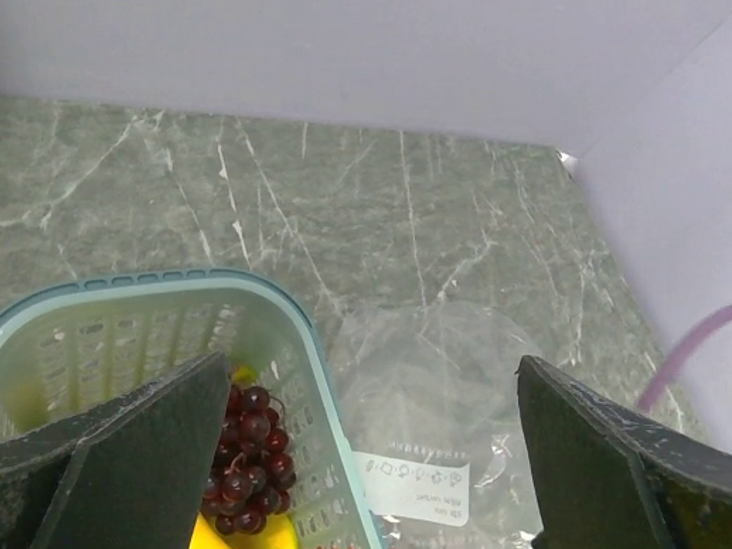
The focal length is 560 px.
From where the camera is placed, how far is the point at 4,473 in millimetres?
72

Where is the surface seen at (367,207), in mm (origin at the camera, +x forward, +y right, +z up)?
(711, 3, 85)

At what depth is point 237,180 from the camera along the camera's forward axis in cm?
64.6

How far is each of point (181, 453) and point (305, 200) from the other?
0.564 meters

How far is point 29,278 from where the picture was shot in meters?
0.496

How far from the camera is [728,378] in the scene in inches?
30.57

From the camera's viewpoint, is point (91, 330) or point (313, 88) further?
point (313, 88)

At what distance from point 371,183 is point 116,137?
0.993ft

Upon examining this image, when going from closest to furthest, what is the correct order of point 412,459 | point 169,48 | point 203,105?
point 412,459
point 169,48
point 203,105

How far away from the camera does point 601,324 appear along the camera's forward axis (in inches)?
30.93

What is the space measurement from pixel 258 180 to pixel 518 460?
424mm

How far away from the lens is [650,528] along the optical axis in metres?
0.076

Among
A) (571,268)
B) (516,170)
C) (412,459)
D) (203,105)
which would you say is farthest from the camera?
(516,170)

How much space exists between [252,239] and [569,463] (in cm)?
53.6

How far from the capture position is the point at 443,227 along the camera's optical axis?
2.466 feet

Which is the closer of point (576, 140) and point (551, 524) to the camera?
point (551, 524)

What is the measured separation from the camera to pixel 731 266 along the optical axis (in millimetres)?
768

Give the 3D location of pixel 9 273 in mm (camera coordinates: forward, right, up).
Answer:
(491, -308, 0)

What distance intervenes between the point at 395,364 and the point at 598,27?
1.713 ft

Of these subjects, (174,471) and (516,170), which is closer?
(174,471)

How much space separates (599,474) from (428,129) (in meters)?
0.790

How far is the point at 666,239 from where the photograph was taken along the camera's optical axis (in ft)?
2.804

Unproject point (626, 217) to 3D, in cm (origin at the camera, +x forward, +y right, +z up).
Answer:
(91.4, 43.9, 9.7)
